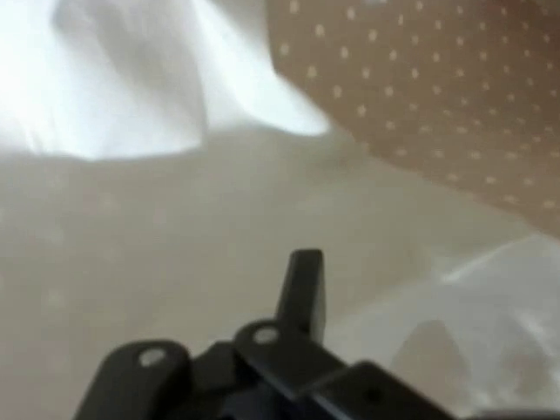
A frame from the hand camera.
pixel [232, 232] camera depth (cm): 21
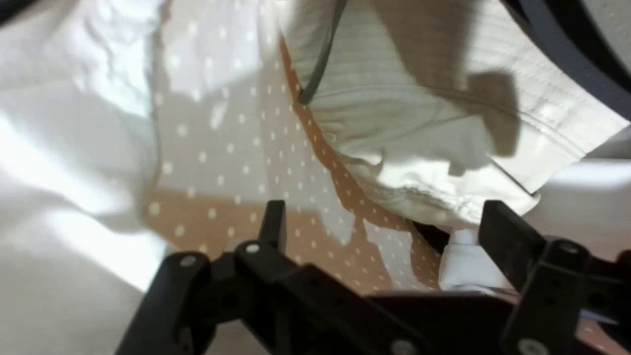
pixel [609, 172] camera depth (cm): 21
